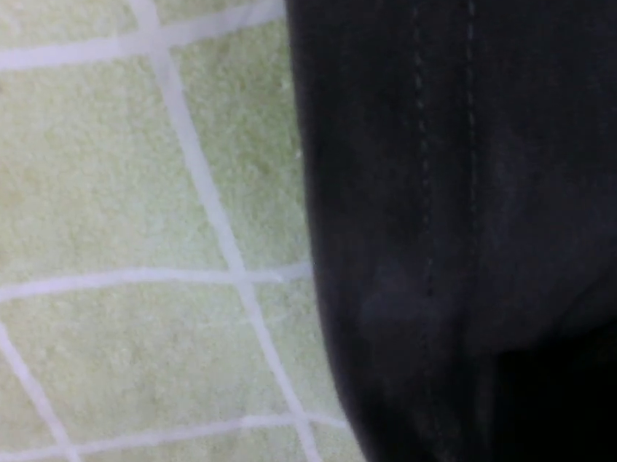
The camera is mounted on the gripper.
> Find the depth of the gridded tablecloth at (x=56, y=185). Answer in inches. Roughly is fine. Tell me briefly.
Somewhere near 4 inches.
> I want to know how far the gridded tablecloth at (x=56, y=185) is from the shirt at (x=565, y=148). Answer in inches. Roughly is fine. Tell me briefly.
Roughly 3 inches.
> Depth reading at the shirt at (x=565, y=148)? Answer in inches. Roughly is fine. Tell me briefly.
4 inches or so.
